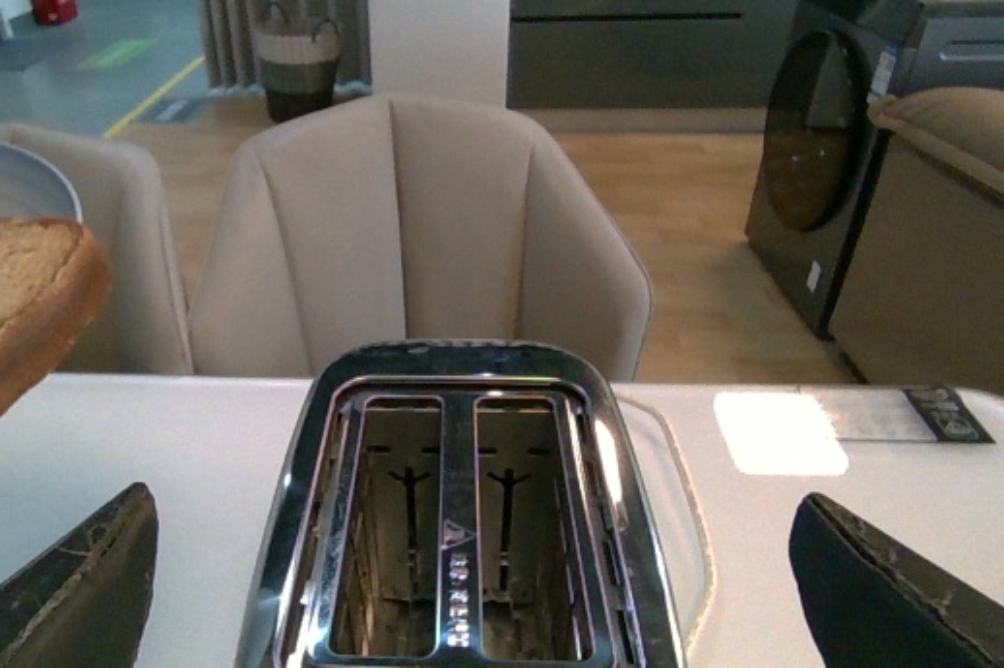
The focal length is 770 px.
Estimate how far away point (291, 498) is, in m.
0.326
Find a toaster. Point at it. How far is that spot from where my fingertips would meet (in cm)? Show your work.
Where the fingertips would meet: pixel (469, 517), depth: about 10.0 cm
Toaster: pixel (458, 634), depth: about 26.1 cm
Forward = object depth - fingertip depth = 26.1 - 10.0 = 16.1 cm
Right of the fingertips: about 0.9 cm
Down from the fingertips: about 7.6 cm
Distance = sqrt(forward^2 + right^2 + down^2) = sqrt(16.1^2 + 0.9^2 + 7.6^2) = 17.8 cm
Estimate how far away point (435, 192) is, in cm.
88.6
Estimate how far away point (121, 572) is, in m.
0.087
